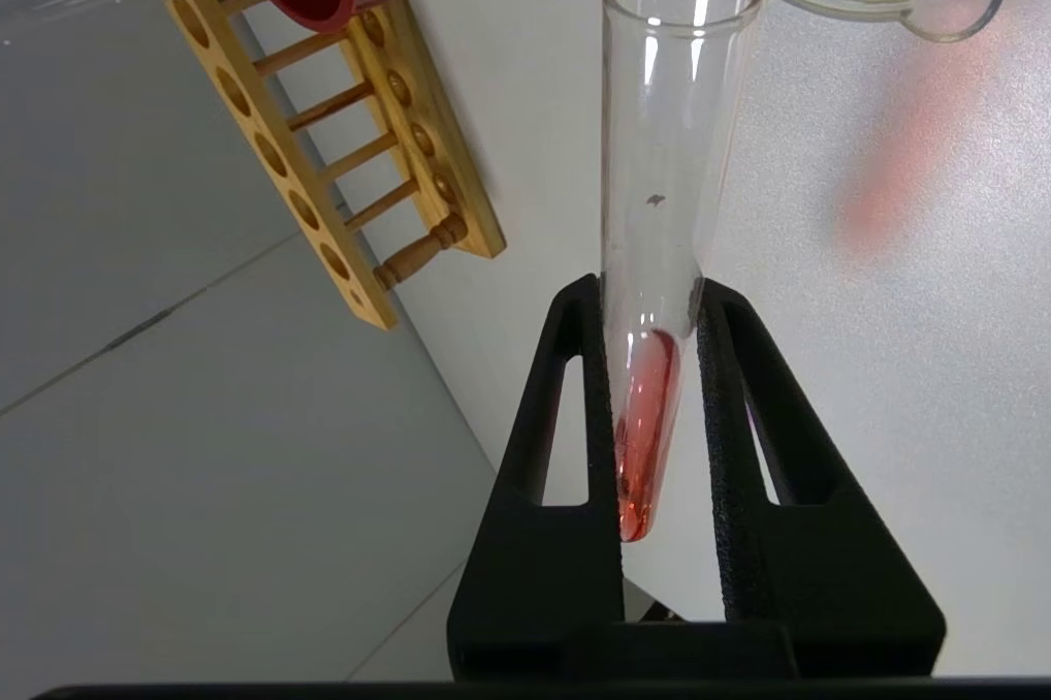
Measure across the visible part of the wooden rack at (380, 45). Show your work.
Actual span ≈ 9.3 cm
Opposite edges: (254, 150), (425, 46)
Span in the image = √((425 − 254)² + (150 − 46)²) = 200 px
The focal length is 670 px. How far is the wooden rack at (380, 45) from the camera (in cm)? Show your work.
Distance = focal length × actual span ÷ span in the image = 670 × 9.3 ÷ 200 = 31.2 cm
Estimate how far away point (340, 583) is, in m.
0.641
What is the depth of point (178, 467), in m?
0.511
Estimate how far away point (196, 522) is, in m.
0.531
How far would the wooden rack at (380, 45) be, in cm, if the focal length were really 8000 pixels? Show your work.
Distance = focal length × actual span ÷ span in the image = 8000 × 9.3 ÷ 200 = 372.0 cm
